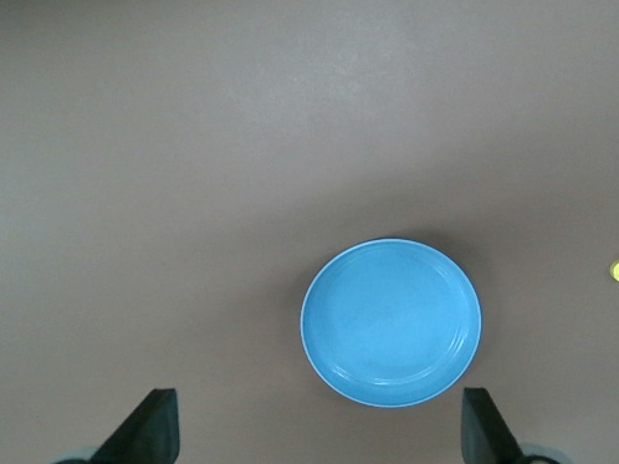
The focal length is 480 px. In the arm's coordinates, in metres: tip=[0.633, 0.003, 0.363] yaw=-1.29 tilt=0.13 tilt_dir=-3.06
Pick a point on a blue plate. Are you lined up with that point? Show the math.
Blue plate: at (390, 314)
Spot straight below the gripper: (350, 200)
Gap right in the image ≈ 0.042 m
Gap up in the image ≈ -0.129 m
Image right, in the arm's axes = (cos(yaw), sin(yaw)) = (cos(-1.29), sin(-1.29)) = (0.277, -0.961)
Image up, in the arm's axes = (-sin(yaw), cos(yaw)) = (0.961, 0.277)
Move = gap right * image right + gap up * image up = 0.042 * (0.277, -0.961) + (-0.129) * (0.961, 0.277) = (-0.112, -0.076) m
Target = tip + move = (0.633, 0.003) + (-0.112, -0.076) = (0.521, -0.073) m
Distance to move = sqrt((-0.112)^2 + (-0.076)^2) = 0.135 m
Lined up (within 0.02 m)? 0.135 >= 0.02, so no
